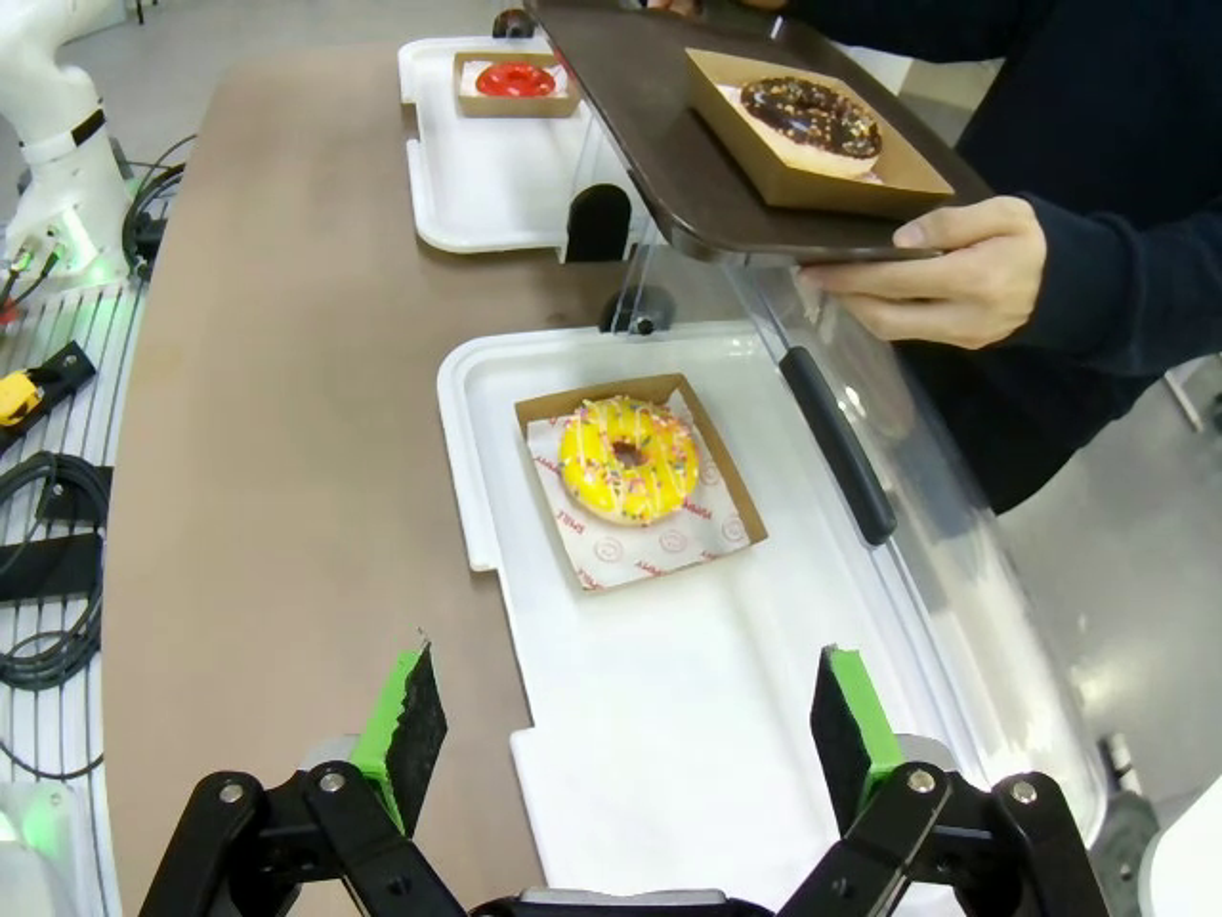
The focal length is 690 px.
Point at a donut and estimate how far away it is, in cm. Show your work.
Location: (631, 459)
Edges: (558, 460), (697, 460)
Size in the image = 697 - 558 = 139 px
Real size ~ 9.4 cm
Distance = focal length * real size / size in the image = 690 * 9.4 / 139 = 46.7 cm
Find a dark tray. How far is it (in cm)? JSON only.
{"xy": [625, 56], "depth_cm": 42.1}
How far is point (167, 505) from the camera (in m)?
0.405
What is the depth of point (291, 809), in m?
0.087
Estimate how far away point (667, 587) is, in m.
0.436
